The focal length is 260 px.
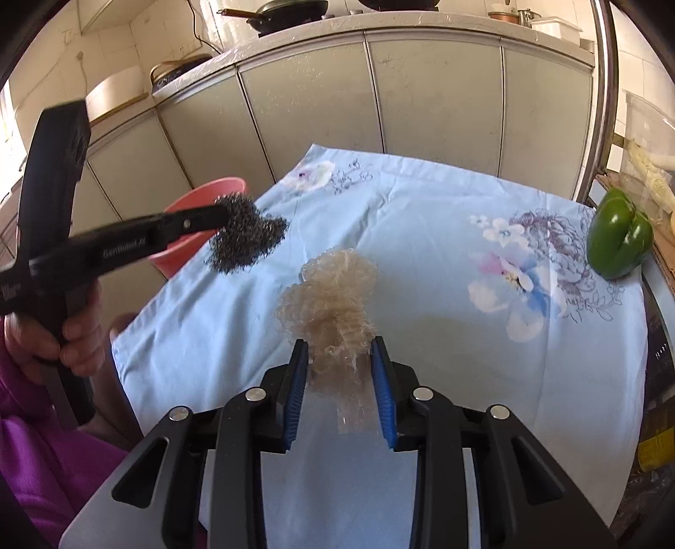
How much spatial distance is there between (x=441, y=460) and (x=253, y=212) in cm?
19.0

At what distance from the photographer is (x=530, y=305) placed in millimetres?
175

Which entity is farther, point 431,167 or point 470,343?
point 431,167

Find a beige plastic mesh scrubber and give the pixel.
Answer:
[333, 296]

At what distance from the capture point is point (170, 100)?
0.621m

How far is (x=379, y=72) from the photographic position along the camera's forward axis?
1.803ft

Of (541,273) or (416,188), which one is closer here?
(541,273)

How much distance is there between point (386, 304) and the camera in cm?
20.7

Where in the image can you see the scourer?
(247, 239)

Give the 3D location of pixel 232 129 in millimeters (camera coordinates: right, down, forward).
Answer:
(-361, -506, 727)

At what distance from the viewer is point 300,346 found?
11.0 cm

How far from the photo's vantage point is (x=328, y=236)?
0.907 feet

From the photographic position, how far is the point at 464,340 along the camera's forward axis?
0.564 feet

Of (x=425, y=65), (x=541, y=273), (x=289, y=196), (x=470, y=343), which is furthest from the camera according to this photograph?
(x=425, y=65)

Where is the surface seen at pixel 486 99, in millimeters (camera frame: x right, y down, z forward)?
(434, -526, 535)

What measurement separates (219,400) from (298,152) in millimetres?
801

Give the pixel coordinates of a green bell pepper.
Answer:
[618,235]

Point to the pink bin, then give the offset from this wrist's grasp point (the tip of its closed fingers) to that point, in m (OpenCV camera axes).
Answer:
(203, 199), offset (-0.280, -0.201, 0.339)

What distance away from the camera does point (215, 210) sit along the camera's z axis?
0.171 metres

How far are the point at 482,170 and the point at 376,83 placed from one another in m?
0.442

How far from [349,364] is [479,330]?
117 millimetres
